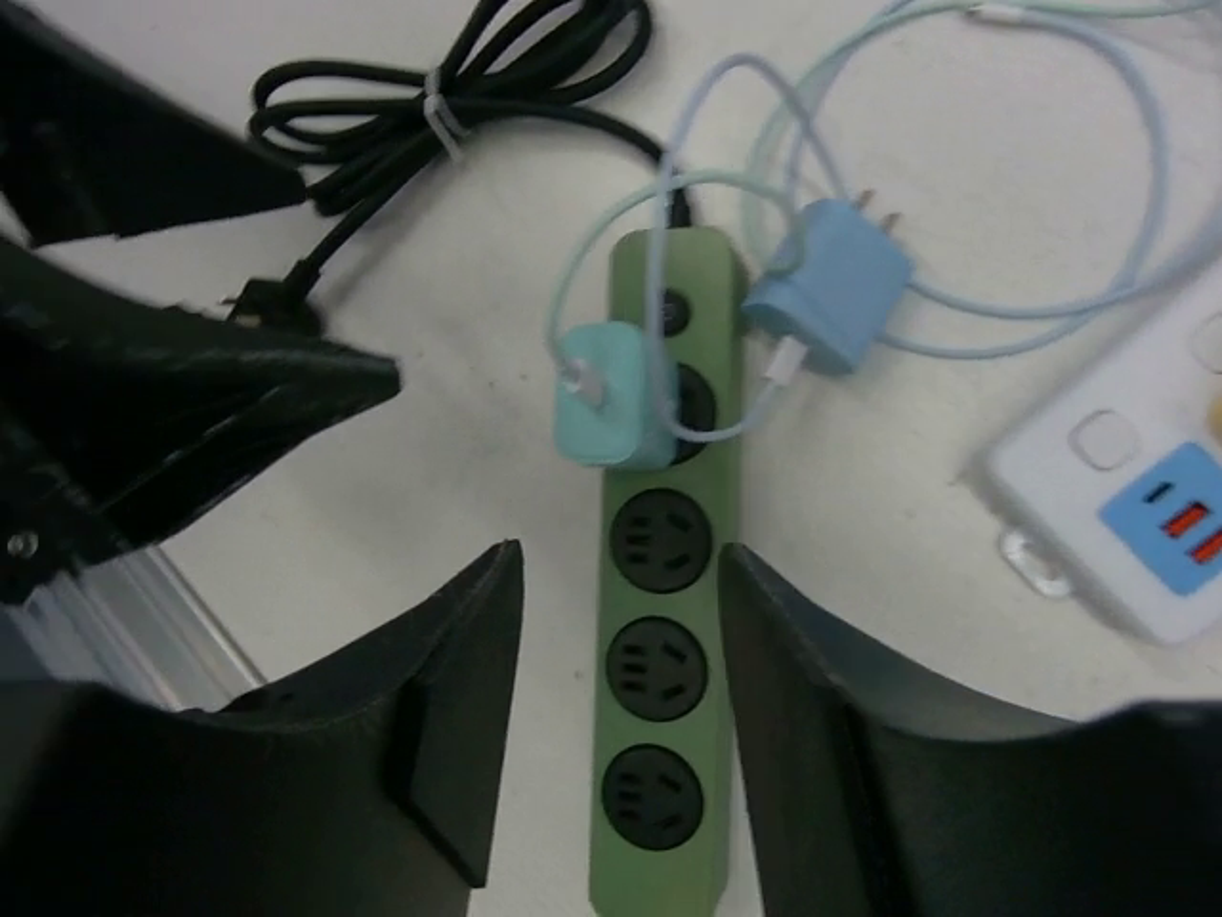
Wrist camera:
The distance between the lens and the white power strip is 218 millimeters.
The distance between the lens and the teal plug at <608, 398> is 220 millimeters.
The distance between the lens and the loose blue plug at <831, 287> is 239 millimeters.
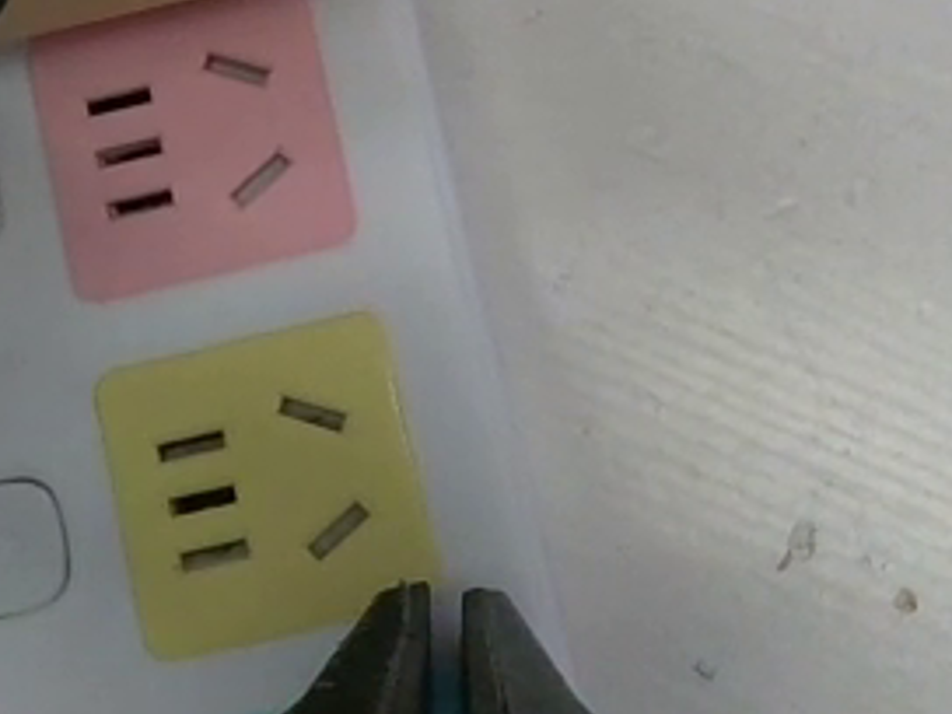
The distance between the lens and the pink socket at <183, 141> is 156 millimeters.
The distance between the lens and the yellow socket at <260, 481> is 152 millimeters.
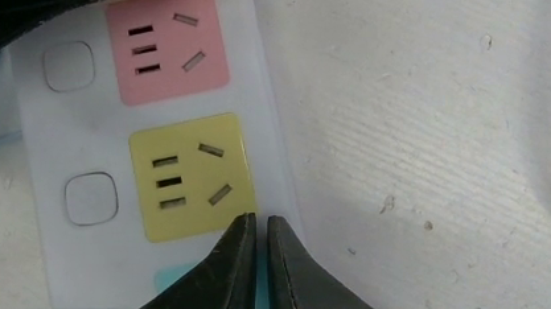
The distance between the lens and the strip is 157 millimeters.
The distance between the lens and the yellow outlet is 153 millimeters.
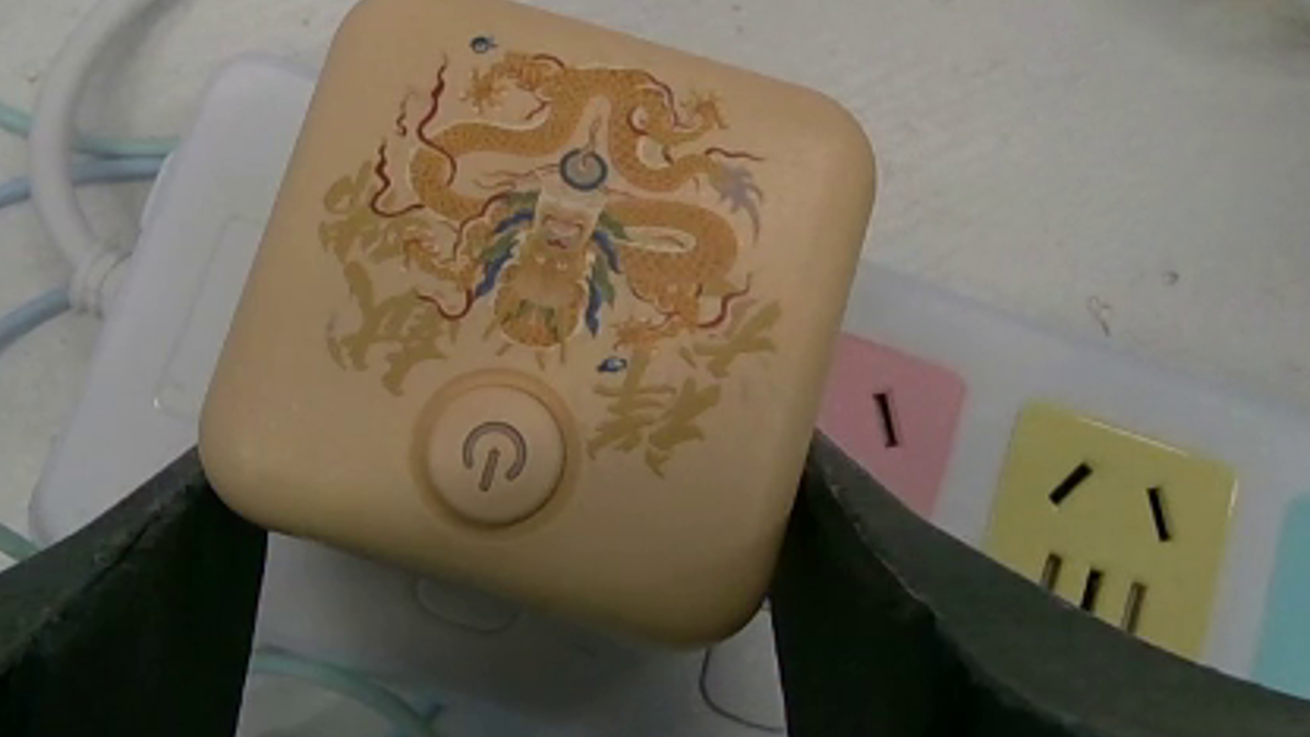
The distance between the lens and the beige dragon-printed plug is 112 millimeters.
